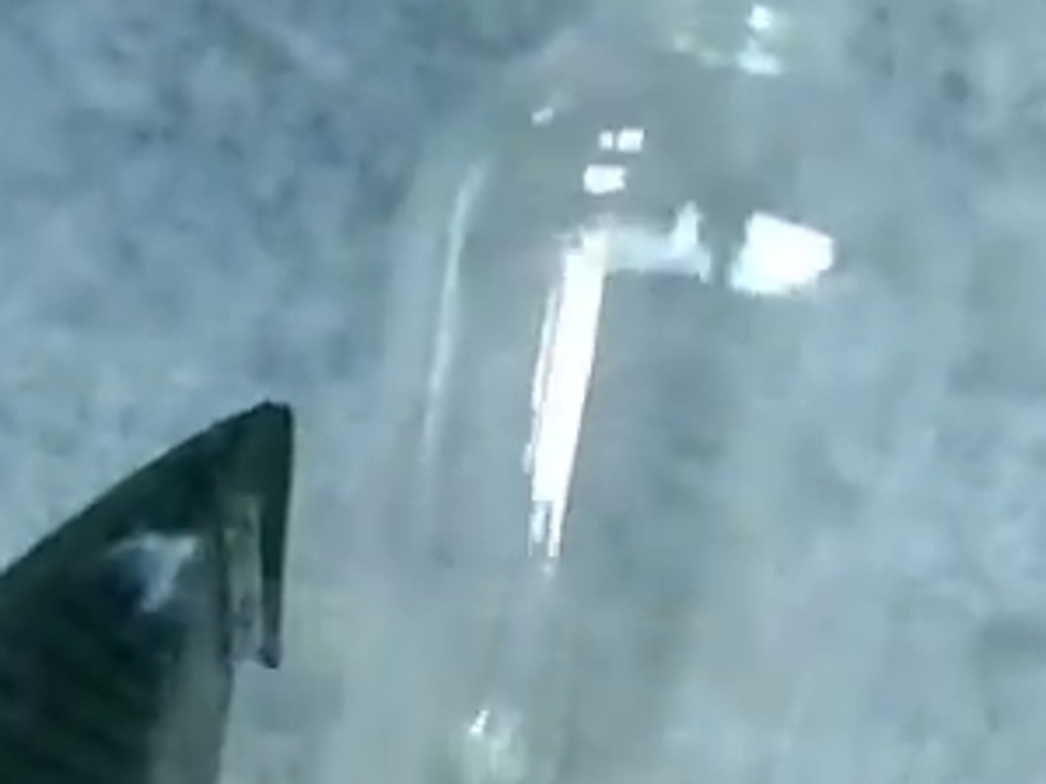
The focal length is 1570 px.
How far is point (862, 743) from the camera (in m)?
0.156
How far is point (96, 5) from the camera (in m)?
0.133
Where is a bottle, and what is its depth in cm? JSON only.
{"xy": [673, 313], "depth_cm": 14.2}
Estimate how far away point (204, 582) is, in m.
0.105
